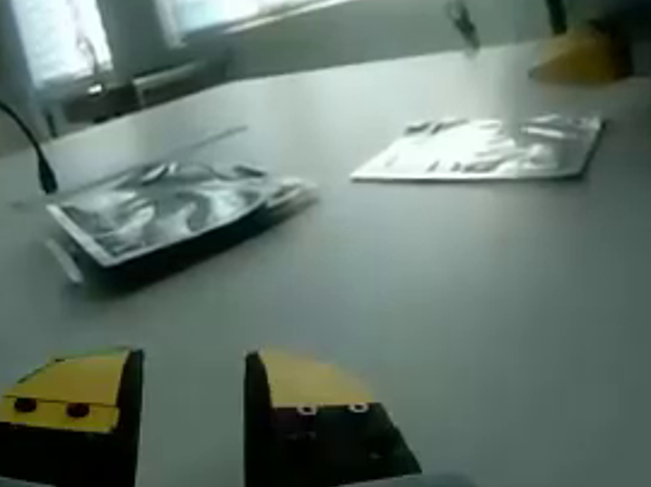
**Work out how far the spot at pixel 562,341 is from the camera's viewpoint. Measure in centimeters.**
It's roughly 15.7 cm from the lens.

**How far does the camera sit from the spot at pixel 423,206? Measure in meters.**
0.293 m, roughly.

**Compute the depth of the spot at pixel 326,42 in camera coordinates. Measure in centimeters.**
Estimated at 153.2 cm.

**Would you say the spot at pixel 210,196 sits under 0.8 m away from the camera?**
yes

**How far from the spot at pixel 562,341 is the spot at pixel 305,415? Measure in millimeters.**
Estimated: 105 mm.

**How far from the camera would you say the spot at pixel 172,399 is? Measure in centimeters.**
It's 17.9 cm away.

